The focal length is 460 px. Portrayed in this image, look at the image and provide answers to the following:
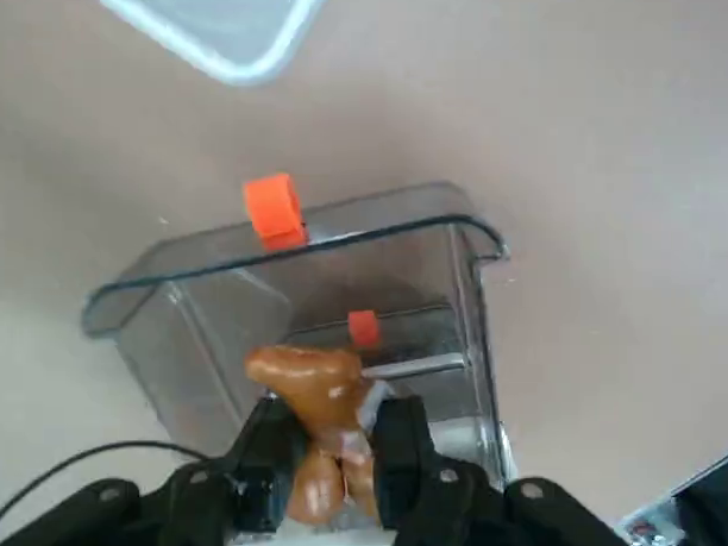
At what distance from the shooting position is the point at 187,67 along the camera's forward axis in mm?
239

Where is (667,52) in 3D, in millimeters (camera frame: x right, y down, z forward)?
(154, -112, 229)

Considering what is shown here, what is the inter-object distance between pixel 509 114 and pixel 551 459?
27.6 centimetres

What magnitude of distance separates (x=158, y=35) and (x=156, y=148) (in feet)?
0.193

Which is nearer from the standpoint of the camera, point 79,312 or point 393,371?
point 393,371

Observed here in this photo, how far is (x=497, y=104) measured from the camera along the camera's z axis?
0.243 metres

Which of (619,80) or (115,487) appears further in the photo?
(619,80)

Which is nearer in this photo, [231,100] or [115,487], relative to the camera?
[115,487]

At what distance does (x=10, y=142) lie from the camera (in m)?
0.260

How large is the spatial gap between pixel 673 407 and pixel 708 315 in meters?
0.082

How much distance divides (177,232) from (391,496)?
8.97 inches

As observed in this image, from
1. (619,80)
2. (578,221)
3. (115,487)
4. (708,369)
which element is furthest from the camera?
(708,369)

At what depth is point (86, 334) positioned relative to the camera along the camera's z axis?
1.048 feet

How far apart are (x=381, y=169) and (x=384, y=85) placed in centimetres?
4.5

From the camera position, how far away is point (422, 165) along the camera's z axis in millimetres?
260

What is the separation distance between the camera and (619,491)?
385 mm

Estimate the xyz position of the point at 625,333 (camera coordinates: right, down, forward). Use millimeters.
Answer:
(178, 41, 309)

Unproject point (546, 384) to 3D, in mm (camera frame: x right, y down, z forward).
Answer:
(133, 81, 332)

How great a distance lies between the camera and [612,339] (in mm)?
312

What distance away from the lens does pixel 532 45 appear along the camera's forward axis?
23.0 cm

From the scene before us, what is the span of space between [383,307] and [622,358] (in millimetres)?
174

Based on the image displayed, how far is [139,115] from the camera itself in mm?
251

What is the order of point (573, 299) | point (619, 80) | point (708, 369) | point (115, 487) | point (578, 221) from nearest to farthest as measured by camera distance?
point (115, 487), point (619, 80), point (578, 221), point (573, 299), point (708, 369)
